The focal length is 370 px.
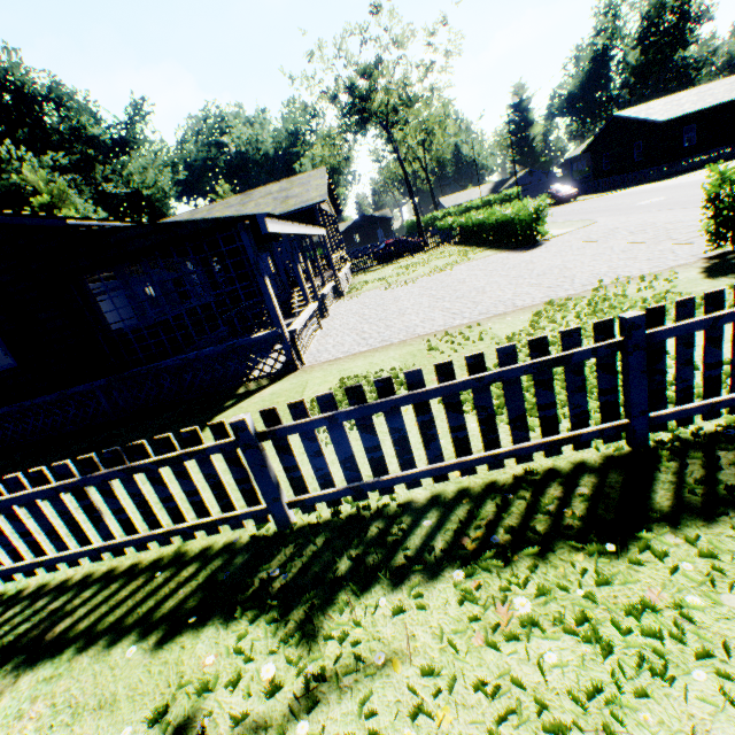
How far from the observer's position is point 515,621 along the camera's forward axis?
234cm

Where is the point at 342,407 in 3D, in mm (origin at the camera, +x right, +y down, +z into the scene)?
(-412, 661, 6129)

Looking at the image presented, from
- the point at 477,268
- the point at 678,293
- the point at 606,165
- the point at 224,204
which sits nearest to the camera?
the point at 678,293

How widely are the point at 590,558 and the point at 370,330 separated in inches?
338

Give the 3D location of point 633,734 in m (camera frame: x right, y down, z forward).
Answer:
(1.26, 1.74, 1.74)

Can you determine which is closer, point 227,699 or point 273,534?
point 227,699

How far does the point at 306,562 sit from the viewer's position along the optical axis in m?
3.28

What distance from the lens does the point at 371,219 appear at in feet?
233

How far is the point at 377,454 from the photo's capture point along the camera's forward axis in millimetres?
3543

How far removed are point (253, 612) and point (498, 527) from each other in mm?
2106

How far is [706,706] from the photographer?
1.75 meters

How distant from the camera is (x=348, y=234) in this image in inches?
3022

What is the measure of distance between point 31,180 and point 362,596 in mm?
43652

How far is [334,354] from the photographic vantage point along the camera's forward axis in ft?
30.7

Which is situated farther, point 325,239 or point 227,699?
point 325,239

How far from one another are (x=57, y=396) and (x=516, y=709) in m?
11.2

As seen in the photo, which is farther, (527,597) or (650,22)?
(650,22)

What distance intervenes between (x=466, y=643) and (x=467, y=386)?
1850 mm

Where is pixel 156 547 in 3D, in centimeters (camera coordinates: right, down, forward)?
(-234, 200, 408)

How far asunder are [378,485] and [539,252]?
47.5 ft

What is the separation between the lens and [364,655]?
2.41 meters

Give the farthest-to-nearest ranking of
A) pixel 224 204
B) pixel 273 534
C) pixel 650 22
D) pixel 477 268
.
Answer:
pixel 650 22
pixel 224 204
pixel 477 268
pixel 273 534

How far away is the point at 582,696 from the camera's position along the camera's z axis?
75.4 inches
